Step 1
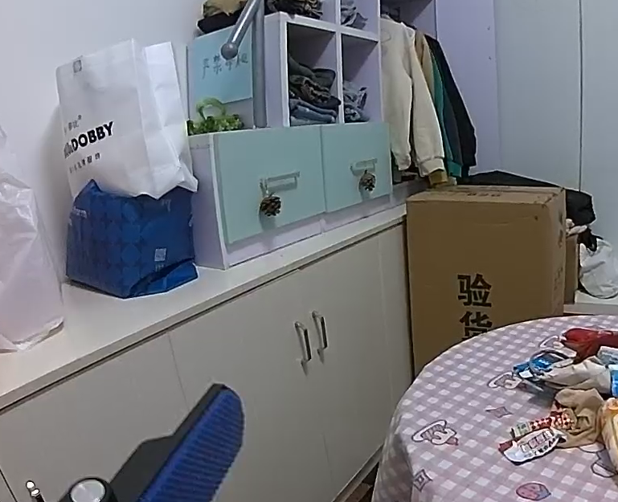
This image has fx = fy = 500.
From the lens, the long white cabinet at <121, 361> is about 751 mm away.
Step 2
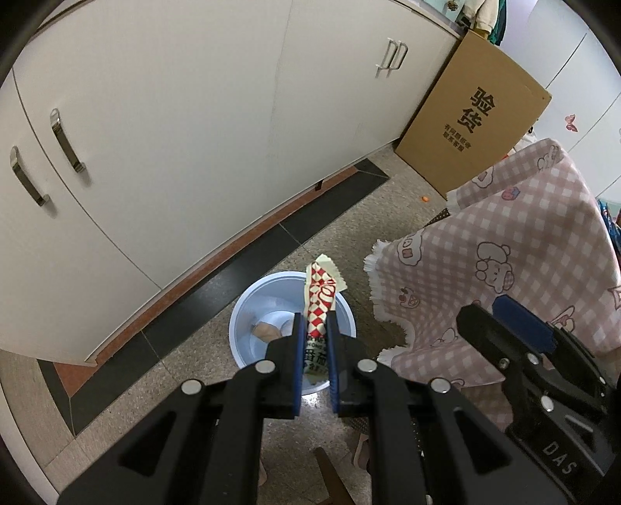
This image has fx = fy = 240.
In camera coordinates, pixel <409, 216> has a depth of 977 mm.
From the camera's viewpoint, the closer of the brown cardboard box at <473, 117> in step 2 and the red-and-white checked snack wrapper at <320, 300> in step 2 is the red-and-white checked snack wrapper.
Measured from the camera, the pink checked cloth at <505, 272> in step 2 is 235 mm away.
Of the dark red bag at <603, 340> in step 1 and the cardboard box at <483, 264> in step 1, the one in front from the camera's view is the dark red bag.
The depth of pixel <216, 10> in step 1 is 1287 mm.
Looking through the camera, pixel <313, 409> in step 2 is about 597 mm away.
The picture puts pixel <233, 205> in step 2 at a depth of 563 mm.
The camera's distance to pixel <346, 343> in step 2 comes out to 93 mm.
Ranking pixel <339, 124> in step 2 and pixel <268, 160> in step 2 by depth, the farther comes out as pixel <339, 124> in step 2.
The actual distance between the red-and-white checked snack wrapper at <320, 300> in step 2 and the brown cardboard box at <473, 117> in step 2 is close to 1119 mm.
